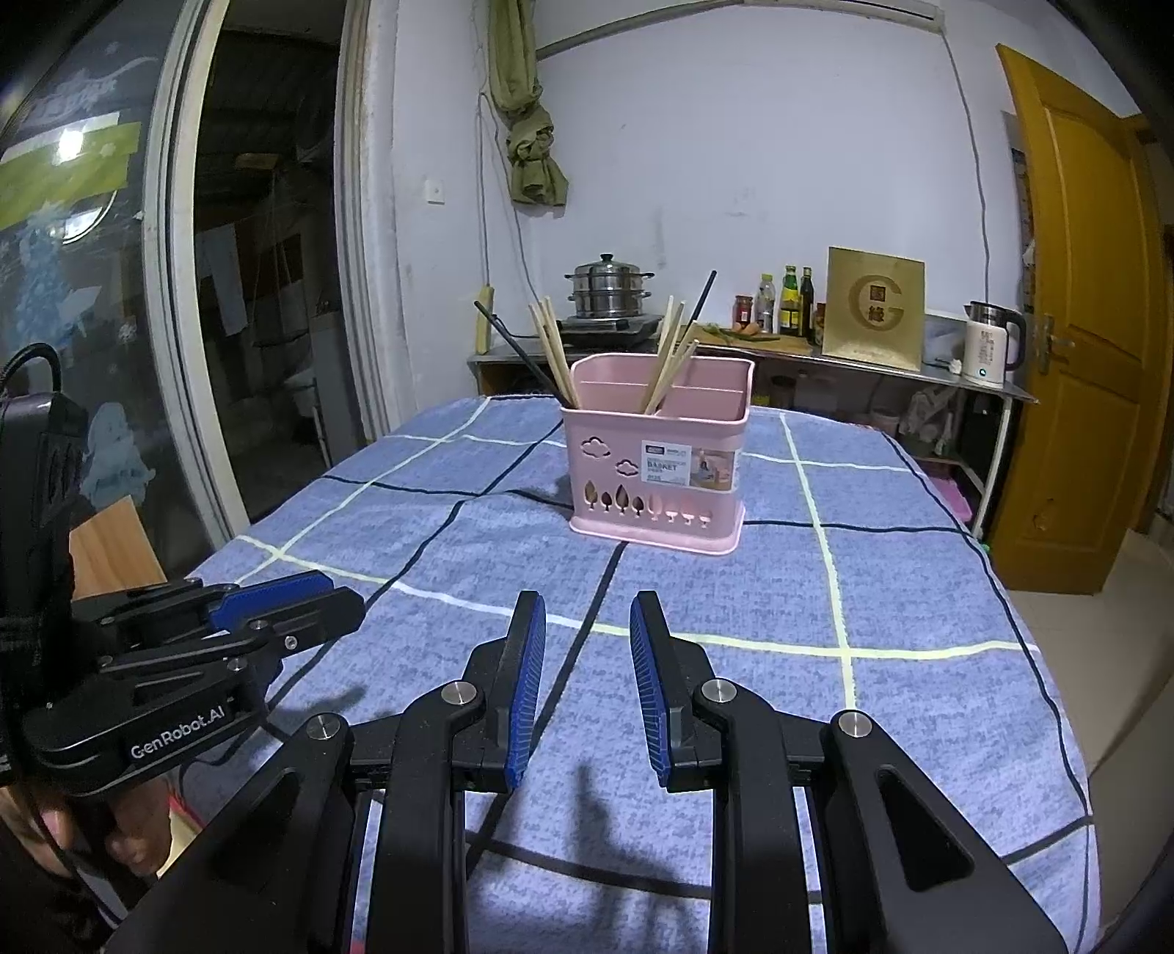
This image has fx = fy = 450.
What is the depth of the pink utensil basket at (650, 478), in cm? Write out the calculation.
True size: about 13.5 cm
Edges: (567, 447), (736, 457)
Size in the image = sqrt((736 - 567)^2 + (457 - 447)^2) = 169 px
Distance from the camera = focal length * true size / size in the image = 450 * 13.5 / 169 = 35.9 cm
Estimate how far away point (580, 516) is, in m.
0.397
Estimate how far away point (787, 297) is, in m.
1.376
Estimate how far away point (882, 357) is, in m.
1.005
